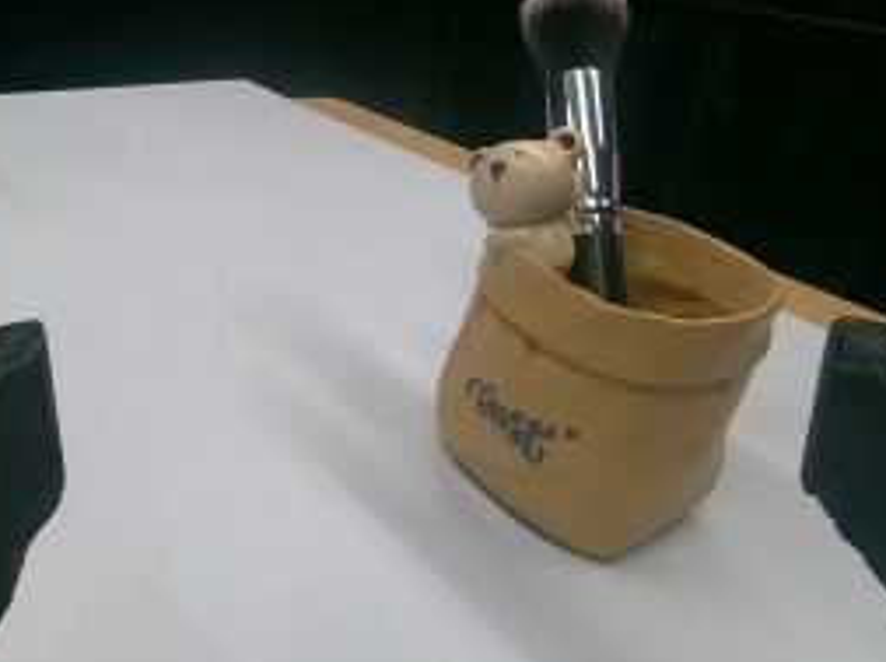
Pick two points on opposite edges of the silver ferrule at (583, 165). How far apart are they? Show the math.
True span ≈ 5.0 cm
Opposite edges: (578, 68), (588, 232)
Span in the image = √((588 − 578)² + (232 − 68)²) = 164 px
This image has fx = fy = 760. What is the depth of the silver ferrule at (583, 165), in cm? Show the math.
Distance = focal length × true span ÷ span in the image = 760 × 5.0 ÷ 164 = 23.2 cm
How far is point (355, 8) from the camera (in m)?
1.463
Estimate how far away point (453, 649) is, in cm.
18.0
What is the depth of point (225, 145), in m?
0.527
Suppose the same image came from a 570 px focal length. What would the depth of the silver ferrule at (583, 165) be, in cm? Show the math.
Distance = focal length × true span ÷ span in the image = 570 × 5.0 ÷ 164 = 17.4 cm
